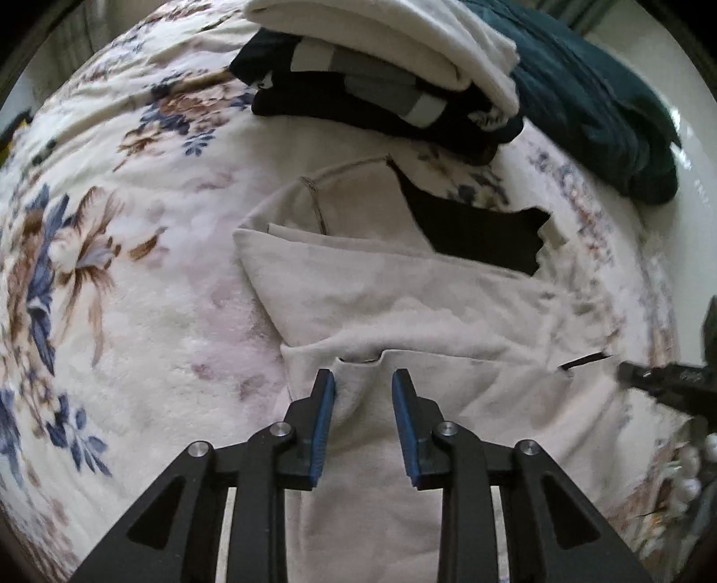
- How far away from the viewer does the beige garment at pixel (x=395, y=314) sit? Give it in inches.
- About 6.4 inches.
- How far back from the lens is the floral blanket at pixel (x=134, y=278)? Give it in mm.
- About 134 millimetres.
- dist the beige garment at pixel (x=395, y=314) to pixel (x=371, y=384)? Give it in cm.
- About 4.5 centimetres.
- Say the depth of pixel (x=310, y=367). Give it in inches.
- About 5.4 inches.
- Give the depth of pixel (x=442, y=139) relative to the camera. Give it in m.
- About 0.237 metres.
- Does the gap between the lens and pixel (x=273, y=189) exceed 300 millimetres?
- No.
